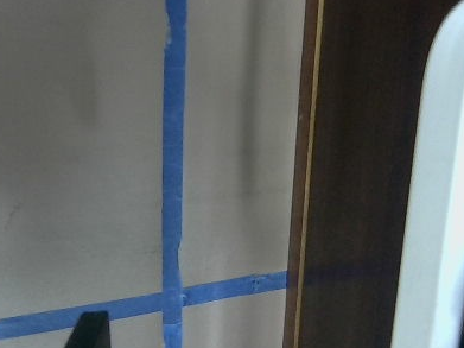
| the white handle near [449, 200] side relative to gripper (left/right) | Right |
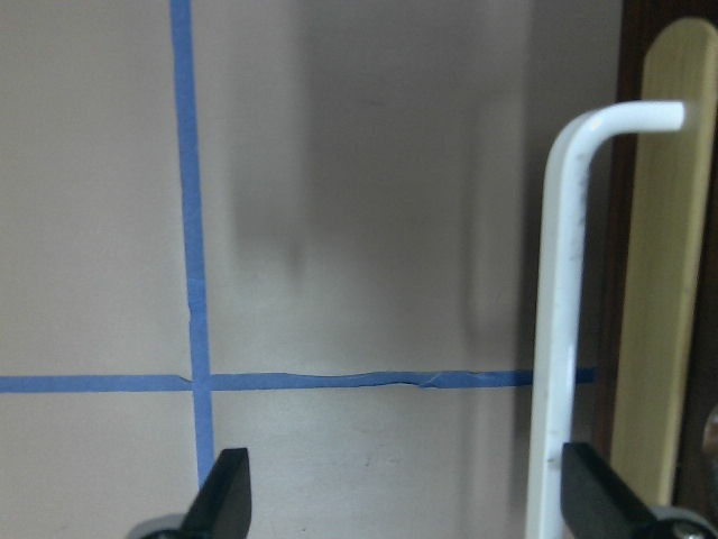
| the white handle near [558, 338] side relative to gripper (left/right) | Right |
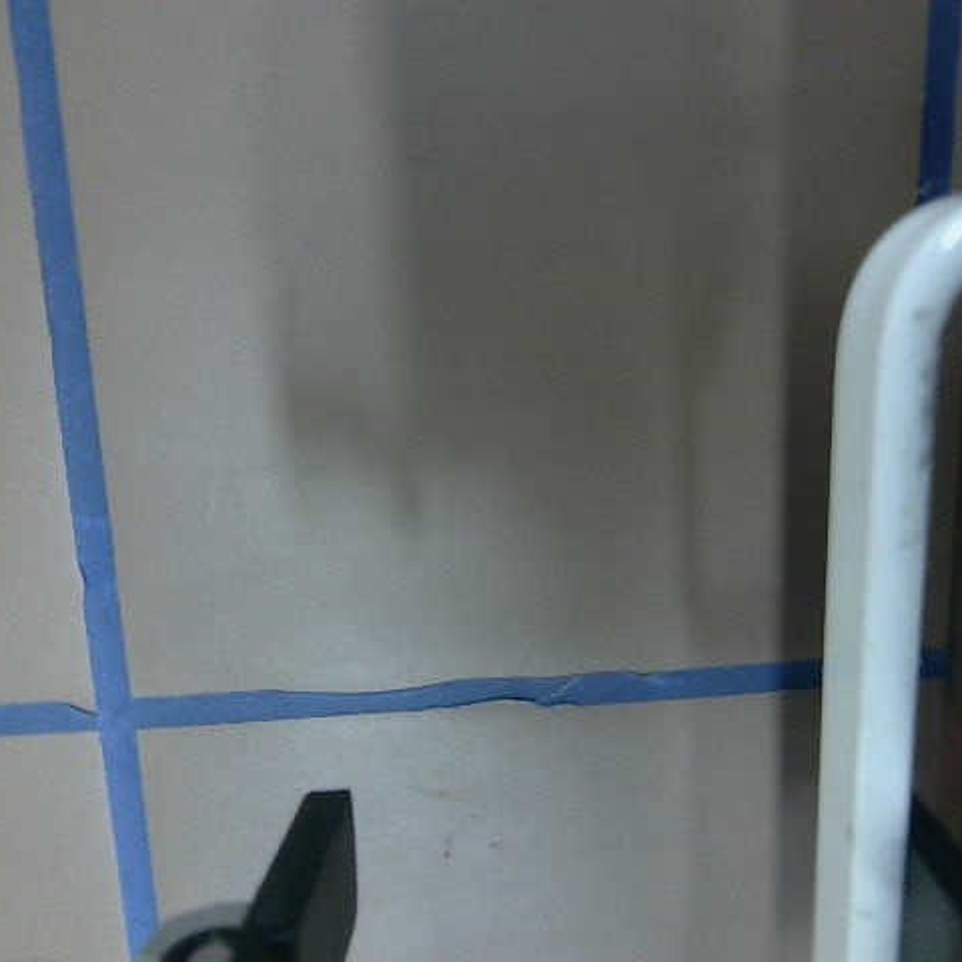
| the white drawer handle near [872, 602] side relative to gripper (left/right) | Right |
